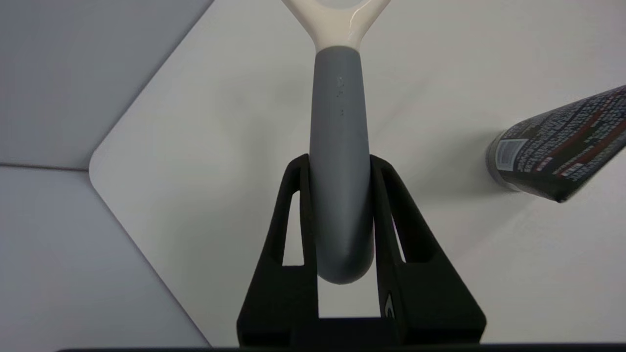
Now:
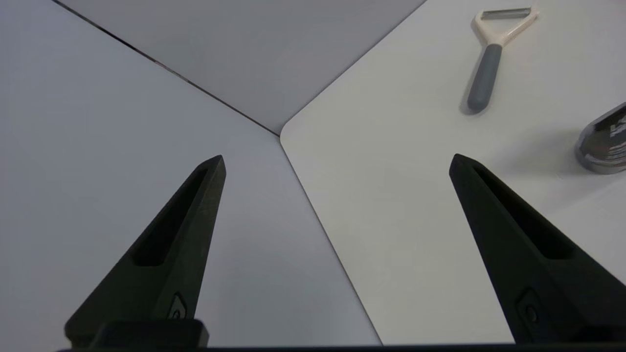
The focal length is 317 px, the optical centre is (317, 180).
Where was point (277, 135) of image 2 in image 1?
[82, 171]
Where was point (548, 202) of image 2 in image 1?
[461, 235]
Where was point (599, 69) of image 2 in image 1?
[498, 46]
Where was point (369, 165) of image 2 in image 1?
[227, 205]
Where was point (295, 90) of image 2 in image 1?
[87, 103]
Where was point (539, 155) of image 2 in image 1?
[443, 171]
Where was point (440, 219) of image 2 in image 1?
hidden
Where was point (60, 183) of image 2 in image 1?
out of view
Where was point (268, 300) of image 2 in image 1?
out of view
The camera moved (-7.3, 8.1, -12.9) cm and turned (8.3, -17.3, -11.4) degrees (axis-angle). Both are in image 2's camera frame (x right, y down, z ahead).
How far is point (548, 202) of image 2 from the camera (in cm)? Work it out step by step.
Same point in image 1: (461, 235)
Lens distortion: small
With the camera's turn undone = (461, 235) rotated by (-8.3, 17.3, 11.4) degrees = (587, 349)
Disparity in y = 349 - 202 = 147 px
Pixels from centre = 349 - 180 = 169 px
Depth = (focal length * move down - pixels from centre * move ahead) / disparity = (317 * 8.1 - 169 * (-12.9)) / 147 = (2567.7 - (-2180.1)) / 147 = 4747.8 / 147 = 32.3 cm
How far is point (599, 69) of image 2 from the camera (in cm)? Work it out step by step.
Same point in image 1: (498, 46)
Lens distortion: small
With the camera's turn undone = (498, 46) rotated by (-8.3, 17.3, 11.4) degrees = (669, 125)
Disparity in x = 669 - 599 = 70 px
Pixels from centre = 669 - 317 = 352 px
Depth = (focal length * move right - pixels from centre * move ahead) / disparity = (317 * (-7.3) - 352 * (-12.9)) / 70 = (-2314.1 - (-4540.8)) / 70 = 2226.7 / 70 = 31.8 cm
